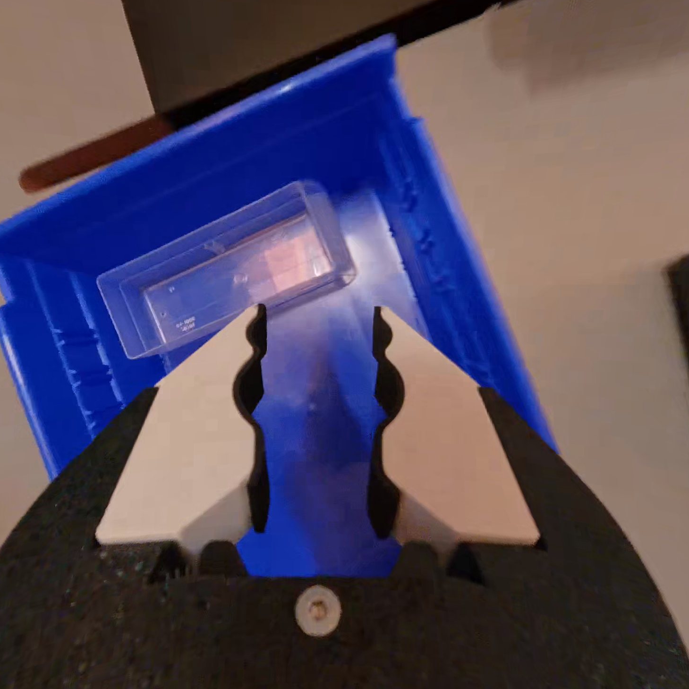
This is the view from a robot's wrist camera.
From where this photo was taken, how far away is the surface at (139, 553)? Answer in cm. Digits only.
5.8

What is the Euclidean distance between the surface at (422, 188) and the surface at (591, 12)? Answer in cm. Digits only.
19.0

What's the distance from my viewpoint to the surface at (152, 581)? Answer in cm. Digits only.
5.4

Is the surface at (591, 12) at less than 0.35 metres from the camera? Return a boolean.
true

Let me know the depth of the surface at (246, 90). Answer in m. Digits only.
0.264

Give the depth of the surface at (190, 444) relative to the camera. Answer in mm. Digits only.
77

